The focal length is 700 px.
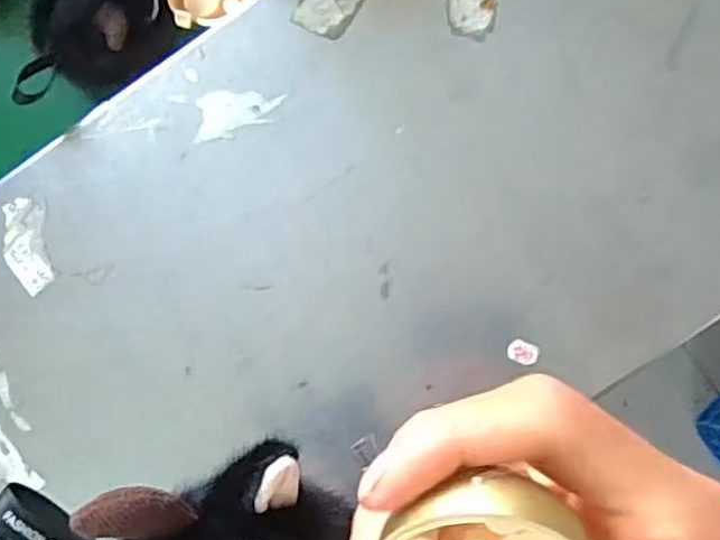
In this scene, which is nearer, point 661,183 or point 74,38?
point 661,183

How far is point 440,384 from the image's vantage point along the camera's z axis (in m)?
0.308

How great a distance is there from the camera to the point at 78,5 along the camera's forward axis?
33.5 centimetres

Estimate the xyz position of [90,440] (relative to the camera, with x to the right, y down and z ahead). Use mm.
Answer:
(-126, 79, 321)

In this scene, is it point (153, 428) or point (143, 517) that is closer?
point (143, 517)

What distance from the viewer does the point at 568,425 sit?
15.3 cm

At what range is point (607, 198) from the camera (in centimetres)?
30.5

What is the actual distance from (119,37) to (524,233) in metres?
0.213

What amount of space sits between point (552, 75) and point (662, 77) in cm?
4.6

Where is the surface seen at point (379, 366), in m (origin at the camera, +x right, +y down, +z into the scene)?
(0.008, 0.043, 0.311)

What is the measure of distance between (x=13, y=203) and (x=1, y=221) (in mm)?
10

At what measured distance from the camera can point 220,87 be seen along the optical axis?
13.07 inches

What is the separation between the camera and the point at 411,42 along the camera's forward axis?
1.069 feet

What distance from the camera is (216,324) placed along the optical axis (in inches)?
12.64

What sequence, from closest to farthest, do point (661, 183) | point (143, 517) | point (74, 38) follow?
point (143, 517) → point (661, 183) → point (74, 38)

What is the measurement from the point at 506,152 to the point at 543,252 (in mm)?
47

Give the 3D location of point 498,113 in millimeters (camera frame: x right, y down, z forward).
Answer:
(61, -69, 314)

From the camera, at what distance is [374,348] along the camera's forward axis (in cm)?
31.2

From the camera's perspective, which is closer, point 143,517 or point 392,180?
point 143,517

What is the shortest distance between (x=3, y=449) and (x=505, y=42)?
0.299 meters

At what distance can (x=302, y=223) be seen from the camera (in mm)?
320

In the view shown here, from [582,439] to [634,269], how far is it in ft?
0.549

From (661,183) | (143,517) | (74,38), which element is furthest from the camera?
(74,38)
